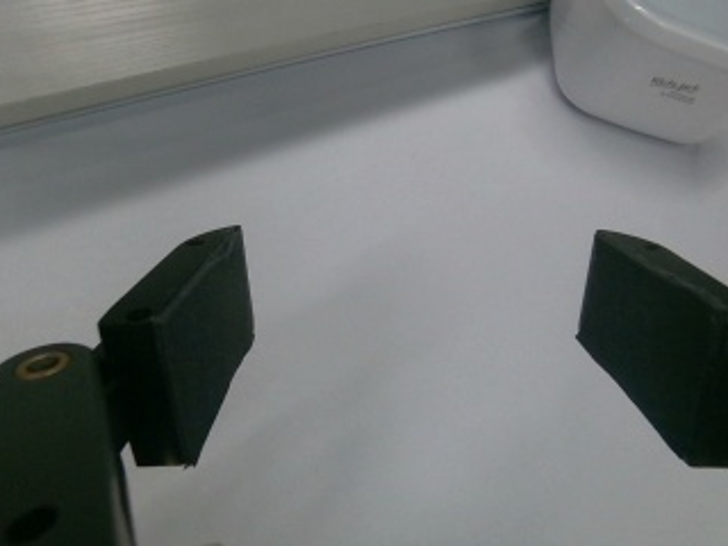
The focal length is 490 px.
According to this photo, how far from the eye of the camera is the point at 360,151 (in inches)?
8.87

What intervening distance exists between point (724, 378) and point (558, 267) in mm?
148

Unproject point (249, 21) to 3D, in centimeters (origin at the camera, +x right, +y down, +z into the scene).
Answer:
(-5.3, -11.8, 23.1)

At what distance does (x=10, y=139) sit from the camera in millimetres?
185

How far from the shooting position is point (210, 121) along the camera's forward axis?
0.212 m

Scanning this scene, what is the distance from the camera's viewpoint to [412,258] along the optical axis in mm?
201

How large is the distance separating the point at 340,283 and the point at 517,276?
0.257ft

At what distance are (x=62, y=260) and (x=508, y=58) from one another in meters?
0.259

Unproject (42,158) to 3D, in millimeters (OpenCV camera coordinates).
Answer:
(-118, -42, 184)

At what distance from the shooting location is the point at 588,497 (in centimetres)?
16.7

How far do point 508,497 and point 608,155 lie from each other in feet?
0.647

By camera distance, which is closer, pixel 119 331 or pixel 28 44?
pixel 119 331

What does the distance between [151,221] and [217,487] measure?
0.096m

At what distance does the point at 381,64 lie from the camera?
0.857 ft

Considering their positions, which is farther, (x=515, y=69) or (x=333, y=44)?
(x=515, y=69)

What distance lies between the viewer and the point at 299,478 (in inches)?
5.85

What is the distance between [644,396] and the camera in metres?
0.089

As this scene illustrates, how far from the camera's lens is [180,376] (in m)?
0.077

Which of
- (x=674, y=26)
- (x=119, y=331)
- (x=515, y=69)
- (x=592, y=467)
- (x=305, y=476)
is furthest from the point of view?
(x=515, y=69)

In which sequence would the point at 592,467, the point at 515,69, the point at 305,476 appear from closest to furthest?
the point at 305,476, the point at 592,467, the point at 515,69

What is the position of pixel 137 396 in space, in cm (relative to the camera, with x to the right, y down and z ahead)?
(-3.4, 1.9, 7.5)

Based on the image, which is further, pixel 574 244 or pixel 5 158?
pixel 574 244

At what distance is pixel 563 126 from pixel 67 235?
9.72 inches
